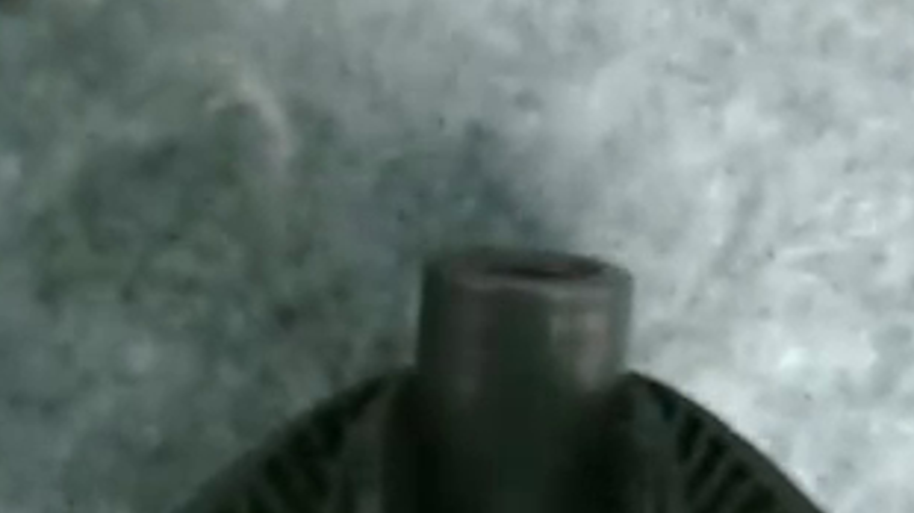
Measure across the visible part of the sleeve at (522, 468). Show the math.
Real span ≈ 2.0 cm
Edge pixels: (384, 468), (626, 468)
Apparent span = 626 − 384 = 242 px
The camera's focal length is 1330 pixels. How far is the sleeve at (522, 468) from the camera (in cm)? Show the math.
Depth = focal length × real span ÷ apparent span = 1330 × 2.0 ÷ 242 = 11.0 cm
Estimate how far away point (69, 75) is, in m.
0.128
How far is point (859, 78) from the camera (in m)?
0.143
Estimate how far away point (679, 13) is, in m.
0.140
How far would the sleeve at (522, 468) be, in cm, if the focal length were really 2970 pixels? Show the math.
Depth = focal length × real span ÷ apparent span = 2970 × 2.0 ÷ 242 = 24.5 cm
